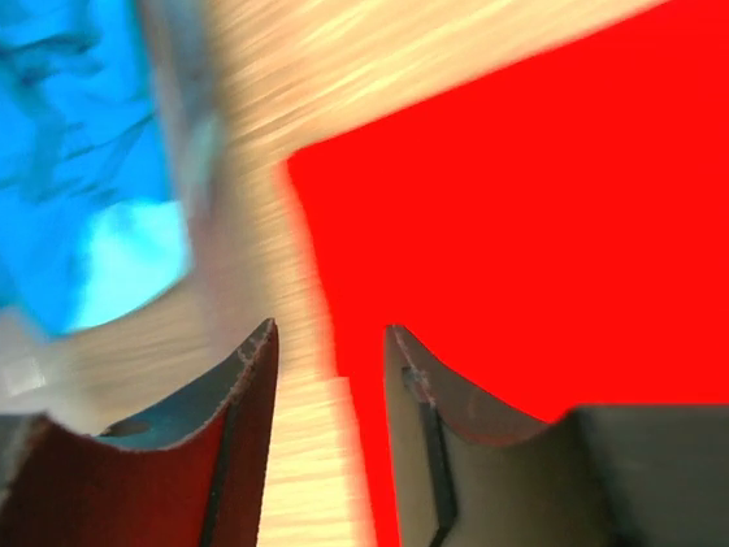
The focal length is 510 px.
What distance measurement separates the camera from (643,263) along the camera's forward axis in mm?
237

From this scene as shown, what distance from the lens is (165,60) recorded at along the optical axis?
23.4 cm

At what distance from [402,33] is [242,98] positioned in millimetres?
107

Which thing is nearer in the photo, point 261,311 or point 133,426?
point 133,426

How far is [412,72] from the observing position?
0.900 ft

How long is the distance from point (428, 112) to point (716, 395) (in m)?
0.190

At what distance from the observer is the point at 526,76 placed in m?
0.251

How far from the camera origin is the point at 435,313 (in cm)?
27.7

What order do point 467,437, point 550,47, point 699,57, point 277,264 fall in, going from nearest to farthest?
1. point 467,437
2. point 699,57
3. point 550,47
4. point 277,264

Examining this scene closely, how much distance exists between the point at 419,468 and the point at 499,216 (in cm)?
19.2

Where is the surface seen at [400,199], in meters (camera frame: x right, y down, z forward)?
(0.020, -0.041, 0.281)

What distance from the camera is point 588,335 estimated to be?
24.7cm

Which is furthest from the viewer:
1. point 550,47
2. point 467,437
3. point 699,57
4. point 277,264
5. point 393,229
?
point 277,264

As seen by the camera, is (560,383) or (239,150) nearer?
(560,383)

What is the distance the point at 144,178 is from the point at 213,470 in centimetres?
26.8

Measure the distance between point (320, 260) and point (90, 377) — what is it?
0.222 meters

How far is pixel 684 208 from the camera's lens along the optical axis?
0.229 meters

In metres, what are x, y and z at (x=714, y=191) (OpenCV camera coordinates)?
(0.152, -0.036, 0.224)

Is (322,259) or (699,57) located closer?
(699,57)

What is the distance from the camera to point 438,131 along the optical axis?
0.270m

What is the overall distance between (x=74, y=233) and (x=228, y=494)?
0.322 m

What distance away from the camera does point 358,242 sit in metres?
0.292

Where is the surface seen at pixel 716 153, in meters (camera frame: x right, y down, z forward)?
(0.152, -0.052, 0.223)
